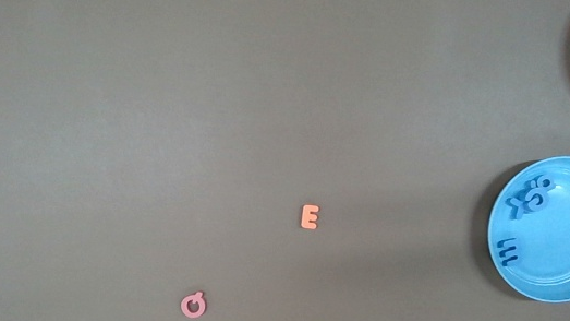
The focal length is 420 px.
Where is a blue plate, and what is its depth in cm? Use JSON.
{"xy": [554, 226], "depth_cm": 58.1}
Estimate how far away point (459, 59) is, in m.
0.561
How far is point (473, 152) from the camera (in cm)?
57.4
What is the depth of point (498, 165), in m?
0.577
